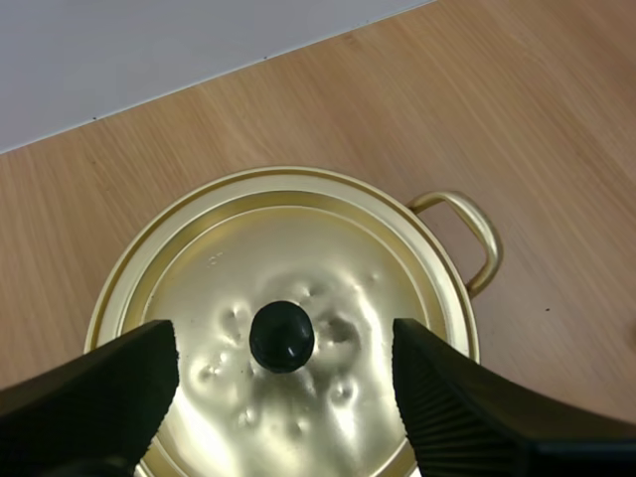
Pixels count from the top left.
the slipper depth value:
no slipper in this image
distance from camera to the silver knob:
silver knob not found
